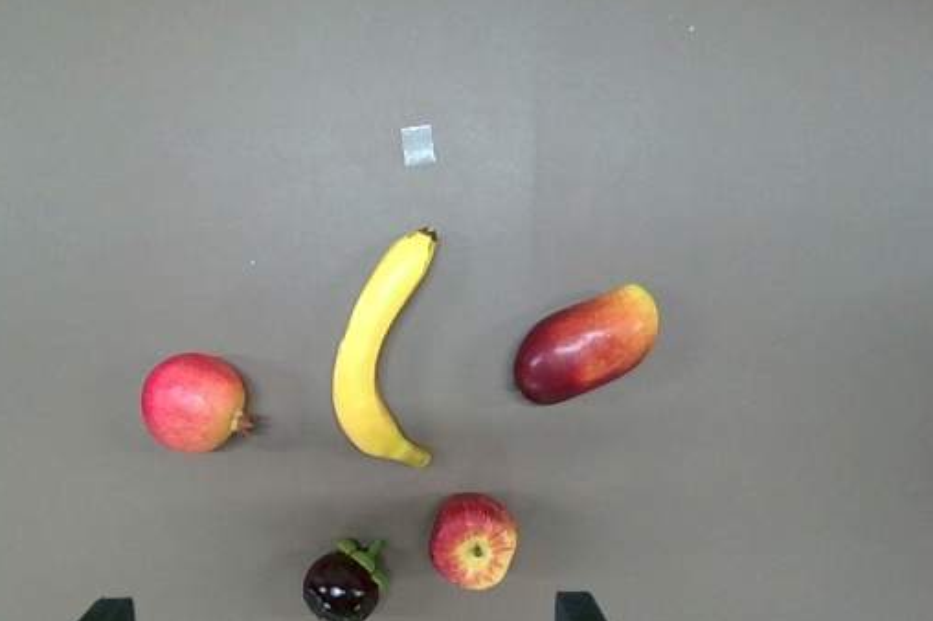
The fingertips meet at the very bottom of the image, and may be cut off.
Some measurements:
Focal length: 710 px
Query: To center the gripper on the apple, go left or right?
Result: Right, judging by the image.
Query: Is the gripper lined up with the banana to within 0.05 m? Return a boolean.
Result: true
Query: If we only count the gripper's forward direction, how far is the apple from the fingertips? In m, please.
Result: Close to 0.36 m.
